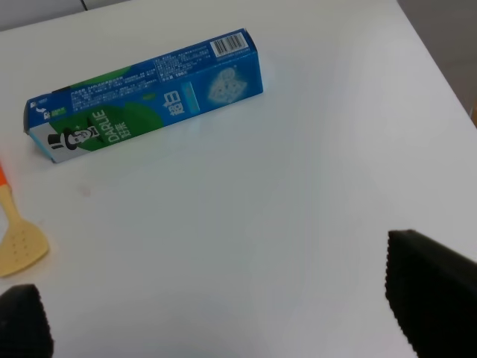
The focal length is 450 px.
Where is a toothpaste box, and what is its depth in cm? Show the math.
Pixel: (109, 108)
Opposite edges: (30, 135), (258, 59)
Apparent size = sqrt((258 - 30)**2 + (135 - 59)**2) = 240 px
Physical size ~ 22.6 cm
Distance from the camera = focal length * physical size / apparent size = 450 * 22.6 / 240 = 42.4 cm
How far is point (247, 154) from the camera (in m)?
0.431
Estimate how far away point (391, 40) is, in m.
0.518
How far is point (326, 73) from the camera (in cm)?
49.2
